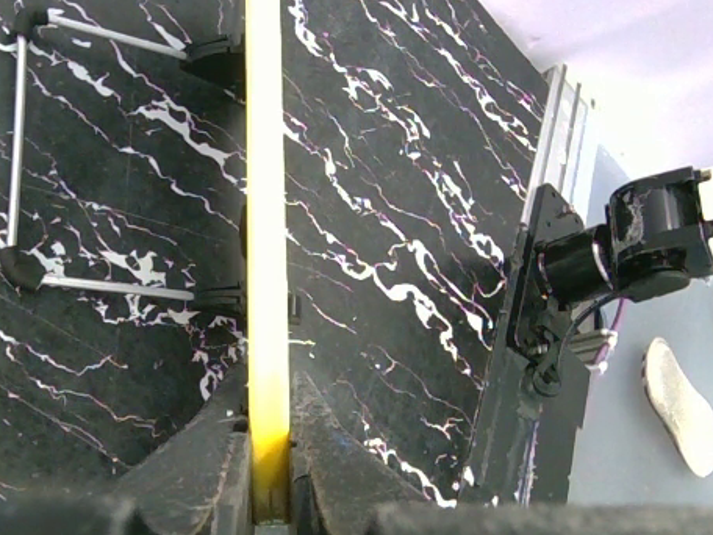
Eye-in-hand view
What's the range from the camera to the point at (52, 298) (cm)? Roughly is fine. 32
Estimate how far from the lens the point at (501, 310) is. Answer in cm. Roughly is fine. 59
Report the depth value at the point at (263, 294). Answer in cm. Roughly is fine. 11
Ranking the point at (3, 233) and the point at (429, 421) by distance from the camera, which comes out farther? point at (429, 421)
How far is the point at (74, 68) from me, looking through this camera (cm)? Roughly is fine. 37
Range to the point at (58, 285) (cm)? Roughly is fine. 32
The point at (501, 310) to the point at (263, 294), how far (cm)? Roughly is fine. 50
